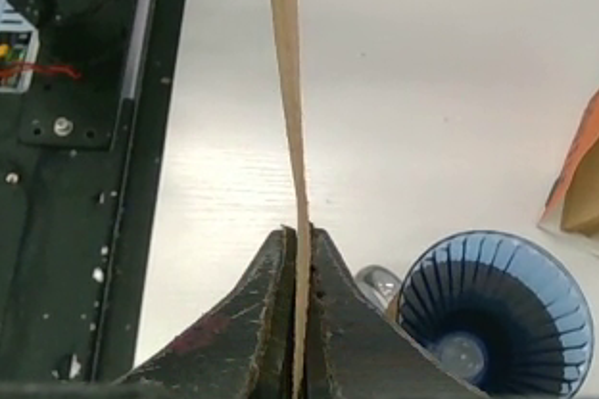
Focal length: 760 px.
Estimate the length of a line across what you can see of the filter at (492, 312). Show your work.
True span ≈ 9.3 cm
Edge pixels: (399, 308), (591, 318)
Span in pixels = √((591 - 399)² + (318 - 308)²) = 192 px
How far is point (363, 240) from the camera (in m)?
0.547
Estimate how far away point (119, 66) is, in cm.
60.0
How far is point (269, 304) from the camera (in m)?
0.102
